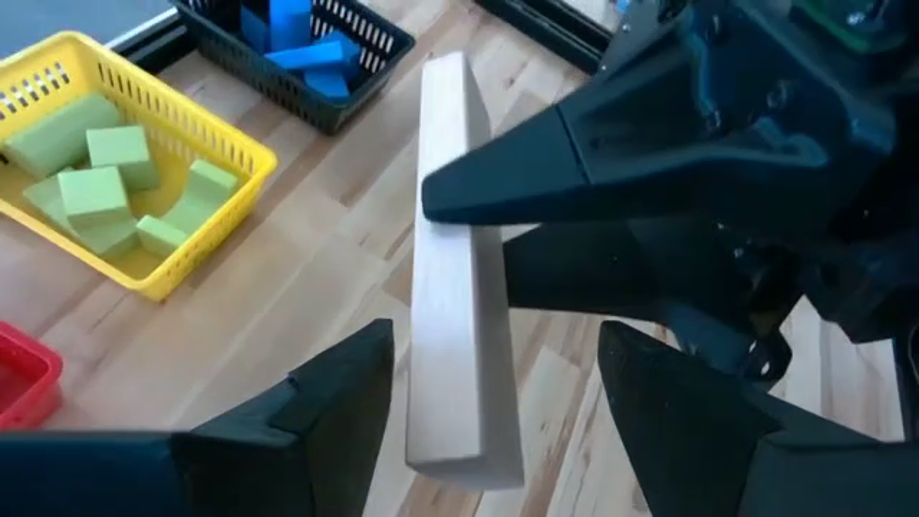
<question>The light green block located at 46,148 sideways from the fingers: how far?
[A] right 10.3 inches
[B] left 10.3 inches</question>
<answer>[B] left 10.3 inches</answer>
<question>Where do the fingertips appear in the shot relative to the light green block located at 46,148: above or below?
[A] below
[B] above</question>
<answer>[A] below</answer>
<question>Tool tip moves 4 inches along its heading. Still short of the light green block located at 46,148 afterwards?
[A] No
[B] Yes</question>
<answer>[B] Yes</answer>
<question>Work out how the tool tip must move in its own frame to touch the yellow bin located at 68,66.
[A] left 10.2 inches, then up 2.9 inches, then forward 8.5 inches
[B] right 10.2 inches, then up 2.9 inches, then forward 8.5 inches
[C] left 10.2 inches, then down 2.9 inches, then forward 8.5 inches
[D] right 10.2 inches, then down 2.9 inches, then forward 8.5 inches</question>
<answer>[A] left 10.2 inches, then up 2.9 inches, then forward 8.5 inches</answer>
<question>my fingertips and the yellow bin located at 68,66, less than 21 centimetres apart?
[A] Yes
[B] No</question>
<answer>[B] No</answer>
